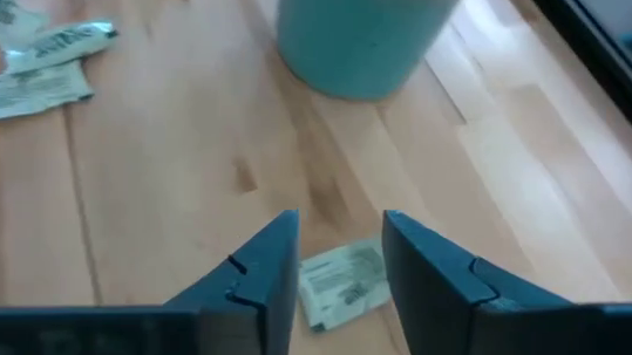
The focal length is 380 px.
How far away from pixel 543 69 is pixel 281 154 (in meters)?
0.217

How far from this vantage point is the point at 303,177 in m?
0.216

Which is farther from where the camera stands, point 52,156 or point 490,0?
point 490,0

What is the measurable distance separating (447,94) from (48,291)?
0.253m

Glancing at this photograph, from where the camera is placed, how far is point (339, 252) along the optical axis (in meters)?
0.202

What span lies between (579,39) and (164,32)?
0.317 m

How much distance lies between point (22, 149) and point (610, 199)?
0.350 metres

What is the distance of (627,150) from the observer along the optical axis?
0.889 feet

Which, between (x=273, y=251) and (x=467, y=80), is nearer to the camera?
(x=273, y=251)

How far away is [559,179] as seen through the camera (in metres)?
0.249

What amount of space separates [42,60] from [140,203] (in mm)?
102

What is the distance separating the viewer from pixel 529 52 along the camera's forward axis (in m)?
0.294

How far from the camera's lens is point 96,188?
0.193 meters

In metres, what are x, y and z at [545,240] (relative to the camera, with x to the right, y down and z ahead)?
(0.137, 0.038, 0.228)

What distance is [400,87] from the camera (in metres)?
0.249

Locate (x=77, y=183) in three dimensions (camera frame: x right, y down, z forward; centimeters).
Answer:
(-12.1, 0.3, 19.3)

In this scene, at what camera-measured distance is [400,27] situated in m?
0.179

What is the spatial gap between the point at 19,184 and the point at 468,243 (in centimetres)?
23.9

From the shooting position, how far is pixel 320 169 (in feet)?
0.723

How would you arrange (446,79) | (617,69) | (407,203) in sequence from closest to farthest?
(407,203), (446,79), (617,69)

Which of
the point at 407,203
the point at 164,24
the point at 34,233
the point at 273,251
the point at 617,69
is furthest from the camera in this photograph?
the point at 617,69

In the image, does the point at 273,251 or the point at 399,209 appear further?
the point at 399,209

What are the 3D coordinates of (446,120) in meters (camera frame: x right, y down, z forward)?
(0.086, -0.038, 0.252)
